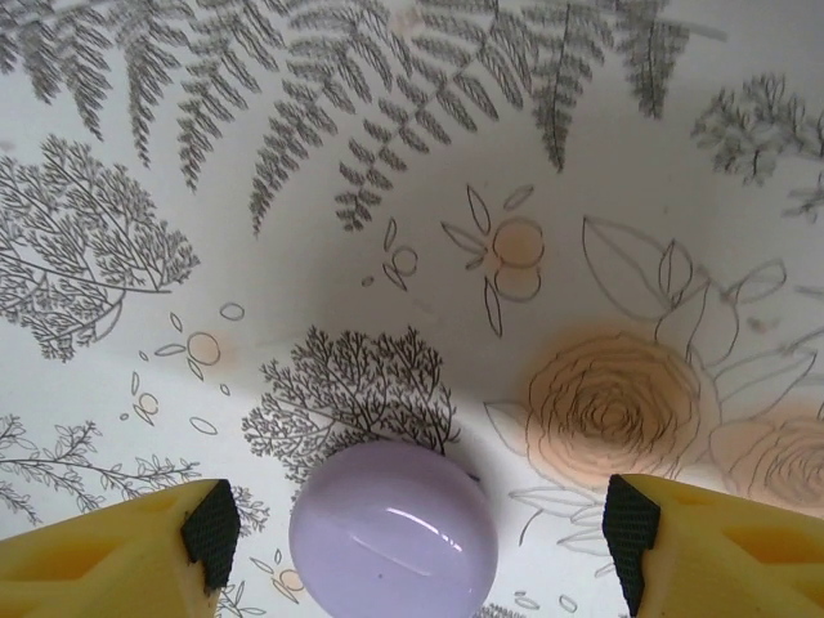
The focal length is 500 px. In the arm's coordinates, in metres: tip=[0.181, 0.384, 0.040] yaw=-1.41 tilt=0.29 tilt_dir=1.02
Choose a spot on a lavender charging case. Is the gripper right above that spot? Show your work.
Lavender charging case: at (393, 540)
Going straight down, the gripper lands at: (440, 445)
Offset right in the image ~ -0.008 m
Offset up in the image ~ -0.018 m
Image right, in the arm's axes = (cos(yaw), sin(yaw)) = (cos(-1.41), sin(-1.41)) = (0.160, -0.987)
Image up, in the arm's axes = (-sin(yaw), cos(yaw)) = (0.987, 0.160)
Move = offset right * image right + offset up * image up = -0.008 * (0.160, -0.987) + (-0.018) * (0.987, 0.160) = (-0.019, 0.005) m
New position = tip + move = (0.181, 0.384) + (-0.019, 0.005) = (0.162, 0.389) m
Length of the move = sqrt((-0.019)**2 + 0.005**2) = 0.01965 m
Lined up (within 0.02 m)? 0.01965 < 0.02, so yes
